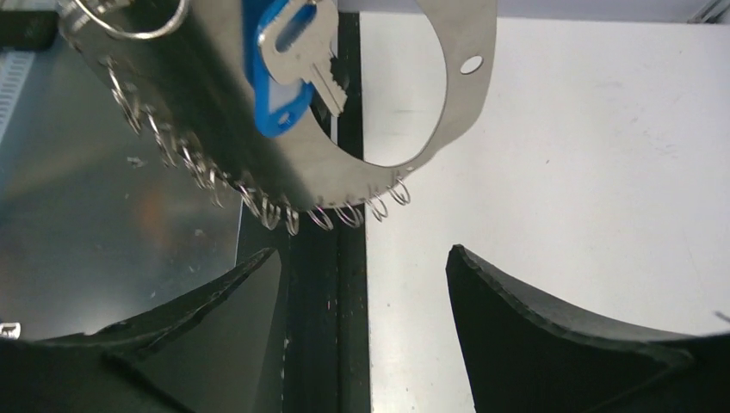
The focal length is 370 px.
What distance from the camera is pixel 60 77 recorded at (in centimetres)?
55.2

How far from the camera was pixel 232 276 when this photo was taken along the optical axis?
11.0 cm

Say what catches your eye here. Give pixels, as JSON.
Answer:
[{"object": "blue key", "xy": [280, 86]}]

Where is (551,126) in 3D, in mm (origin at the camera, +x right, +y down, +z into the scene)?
(288, -129, 573)

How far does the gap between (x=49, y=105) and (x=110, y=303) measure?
32.0 cm

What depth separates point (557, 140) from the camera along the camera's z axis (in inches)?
22.18

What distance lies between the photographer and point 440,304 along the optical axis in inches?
18.11

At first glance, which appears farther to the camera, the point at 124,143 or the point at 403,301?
the point at 124,143

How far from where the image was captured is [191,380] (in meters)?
0.075

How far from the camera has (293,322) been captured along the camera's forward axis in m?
0.443

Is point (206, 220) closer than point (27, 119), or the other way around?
point (206, 220)

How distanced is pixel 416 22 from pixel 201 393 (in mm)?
676

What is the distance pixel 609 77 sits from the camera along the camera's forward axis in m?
0.619

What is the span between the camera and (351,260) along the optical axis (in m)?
0.475

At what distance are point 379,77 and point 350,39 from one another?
9.2cm

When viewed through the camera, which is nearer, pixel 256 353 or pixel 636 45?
pixel 256 353

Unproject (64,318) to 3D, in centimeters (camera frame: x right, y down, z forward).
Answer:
(-35.1, 12.7, 42.9)

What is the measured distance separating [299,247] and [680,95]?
26.37 inches
